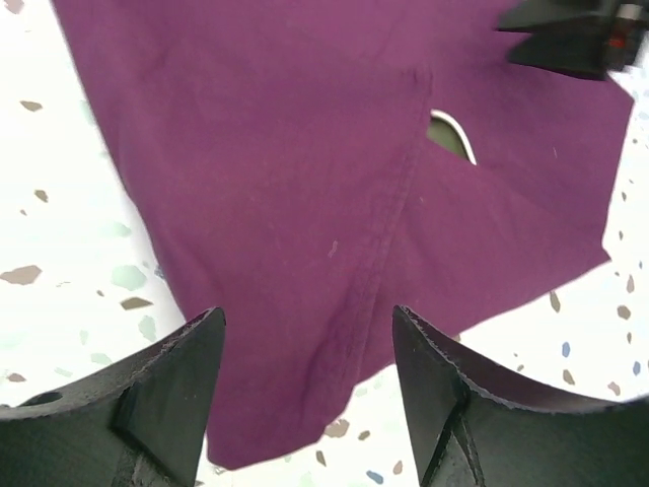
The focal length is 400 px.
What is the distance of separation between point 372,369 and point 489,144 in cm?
25.2

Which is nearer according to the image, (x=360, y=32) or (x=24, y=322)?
(x=24, y=322)

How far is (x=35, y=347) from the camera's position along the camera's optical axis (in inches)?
9.08

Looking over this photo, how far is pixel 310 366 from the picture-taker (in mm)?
239

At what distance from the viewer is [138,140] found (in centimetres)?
23.2

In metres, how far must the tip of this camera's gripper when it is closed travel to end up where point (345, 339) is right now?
0.106

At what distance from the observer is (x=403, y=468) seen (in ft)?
0.981

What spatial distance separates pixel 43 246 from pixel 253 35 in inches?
8.46

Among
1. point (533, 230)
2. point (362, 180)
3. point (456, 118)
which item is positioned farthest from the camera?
point (456, 118)

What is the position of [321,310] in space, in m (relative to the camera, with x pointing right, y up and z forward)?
(-0.006, -0.040, 0.248)

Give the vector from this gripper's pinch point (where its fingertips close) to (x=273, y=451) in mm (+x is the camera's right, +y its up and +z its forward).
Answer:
(-24, -90, 71)

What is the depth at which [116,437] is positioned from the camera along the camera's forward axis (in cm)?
7.0

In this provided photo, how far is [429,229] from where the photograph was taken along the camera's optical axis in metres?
0.286

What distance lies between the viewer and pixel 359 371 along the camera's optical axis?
252 millimetres

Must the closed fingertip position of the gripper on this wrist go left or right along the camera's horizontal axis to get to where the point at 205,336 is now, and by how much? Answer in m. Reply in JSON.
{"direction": "left", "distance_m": 0.031}

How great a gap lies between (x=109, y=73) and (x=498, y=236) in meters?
0.296

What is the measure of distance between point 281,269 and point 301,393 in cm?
7.5

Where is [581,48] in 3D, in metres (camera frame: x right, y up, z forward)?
(0.211, 0.167, 0.329)

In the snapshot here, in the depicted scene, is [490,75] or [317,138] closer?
[317,138]

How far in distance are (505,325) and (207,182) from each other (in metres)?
0.283

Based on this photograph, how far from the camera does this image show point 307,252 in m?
0.251

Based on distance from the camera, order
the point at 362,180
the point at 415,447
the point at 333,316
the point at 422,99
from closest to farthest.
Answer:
the point at 415,447 < the point at 333,316 < the point at 362,180 < the point at 422,99

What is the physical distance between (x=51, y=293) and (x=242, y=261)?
0.120 meters

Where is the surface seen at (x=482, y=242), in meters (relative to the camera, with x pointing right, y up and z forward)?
(0.116, 0.003, 0.302)

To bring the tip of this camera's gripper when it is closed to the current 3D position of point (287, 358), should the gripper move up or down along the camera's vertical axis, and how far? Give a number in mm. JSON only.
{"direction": "down", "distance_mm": 42}

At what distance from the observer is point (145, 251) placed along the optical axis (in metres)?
0.261

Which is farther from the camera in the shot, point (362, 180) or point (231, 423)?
point (362, 180)
